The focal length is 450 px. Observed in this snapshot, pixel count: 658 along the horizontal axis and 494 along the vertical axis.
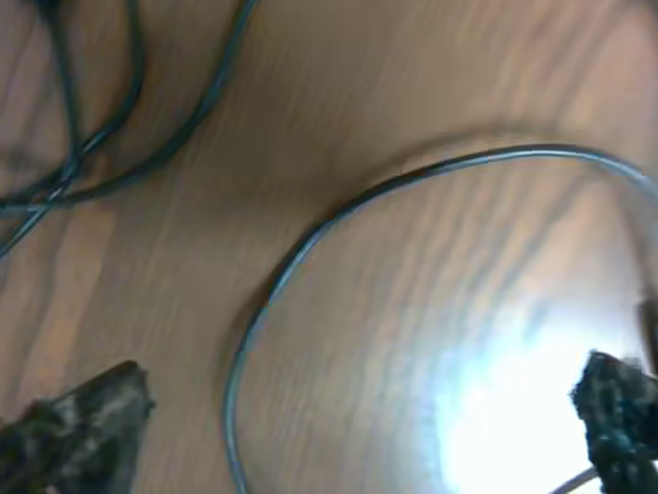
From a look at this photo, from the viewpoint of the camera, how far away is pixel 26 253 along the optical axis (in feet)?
0.659

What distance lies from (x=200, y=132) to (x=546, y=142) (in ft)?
0.474

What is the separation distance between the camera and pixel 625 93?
17.5 cm

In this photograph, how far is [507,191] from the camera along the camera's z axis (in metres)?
0.181

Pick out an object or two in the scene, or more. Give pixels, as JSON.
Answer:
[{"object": "black cable", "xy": [465, 161]}]

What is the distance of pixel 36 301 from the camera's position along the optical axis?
202 mm

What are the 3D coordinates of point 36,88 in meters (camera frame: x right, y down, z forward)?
(-0.125, -0.068, 0.196)

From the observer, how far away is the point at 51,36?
0.634ft

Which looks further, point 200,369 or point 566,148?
point 200,369

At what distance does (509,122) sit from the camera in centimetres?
18.0

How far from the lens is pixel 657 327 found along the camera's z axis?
17.9cm

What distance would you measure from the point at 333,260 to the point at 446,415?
0.082 metres

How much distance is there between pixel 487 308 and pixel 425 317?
2.6 centimetres

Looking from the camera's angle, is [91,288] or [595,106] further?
[91,288]

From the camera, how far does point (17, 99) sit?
0.645ft

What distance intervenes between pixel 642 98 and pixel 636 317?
91mm

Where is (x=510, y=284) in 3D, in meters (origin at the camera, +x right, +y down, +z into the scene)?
(0.077, 0.016, 0.184)
